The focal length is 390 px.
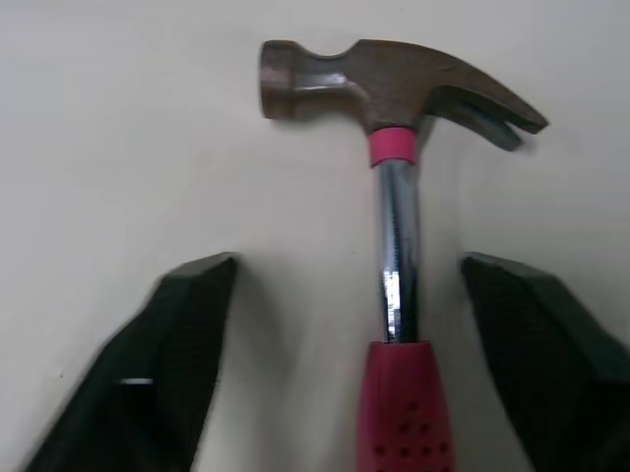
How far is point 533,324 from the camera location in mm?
69

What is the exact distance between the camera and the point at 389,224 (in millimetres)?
95

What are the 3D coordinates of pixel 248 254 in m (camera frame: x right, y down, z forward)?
(-0.018, 0.005, 0.101)

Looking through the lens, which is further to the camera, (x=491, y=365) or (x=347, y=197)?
(x=347, y=197)

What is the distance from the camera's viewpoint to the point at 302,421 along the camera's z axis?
92mm

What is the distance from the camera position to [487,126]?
10.6cm

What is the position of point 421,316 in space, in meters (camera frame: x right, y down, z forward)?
(0.027, 0.021, 0.098)

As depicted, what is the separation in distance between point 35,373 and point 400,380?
8.6cm

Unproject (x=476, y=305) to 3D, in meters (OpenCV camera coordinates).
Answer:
(0.037, 0.017, 0.090)

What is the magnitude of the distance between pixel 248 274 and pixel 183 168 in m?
0.035

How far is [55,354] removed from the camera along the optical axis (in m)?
0.093

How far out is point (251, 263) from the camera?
101 mm

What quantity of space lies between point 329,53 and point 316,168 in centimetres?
3.6

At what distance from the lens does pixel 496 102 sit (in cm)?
10.0

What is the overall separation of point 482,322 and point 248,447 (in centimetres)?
6.2

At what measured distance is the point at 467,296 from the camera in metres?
0.099

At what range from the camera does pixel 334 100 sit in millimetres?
105

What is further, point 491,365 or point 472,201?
point 472,201

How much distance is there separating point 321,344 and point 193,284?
37 mm

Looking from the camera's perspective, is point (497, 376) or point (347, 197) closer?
point (497, 376)
